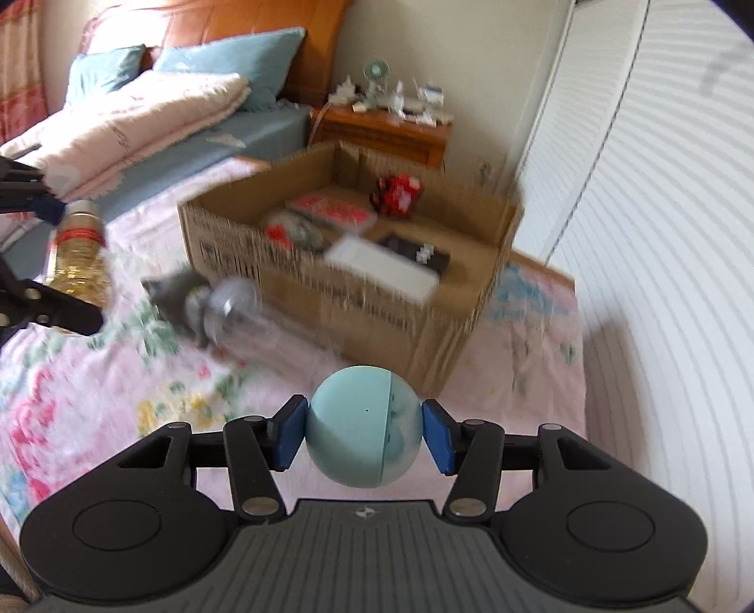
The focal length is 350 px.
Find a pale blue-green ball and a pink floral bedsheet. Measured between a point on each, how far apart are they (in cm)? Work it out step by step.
Pale blue-green ball: pixel (365, 427), depth ≈ 12.1 cm
Pink floral bedsheet: pixel (94, 377), depth ≈ 21.3 cm
Offset across the image ≈ 21.2 cm
Depth offset = 21.3 - 12.1 = 9.2 cm
Distance = √(offset across the image² + depth offset²) = √(21.2² + 9.2²) = 23.1 cm
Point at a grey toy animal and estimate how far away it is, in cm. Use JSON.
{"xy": [177, 295], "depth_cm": 23.6}
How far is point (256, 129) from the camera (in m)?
0.907
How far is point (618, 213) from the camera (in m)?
0.452
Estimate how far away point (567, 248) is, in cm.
64.7
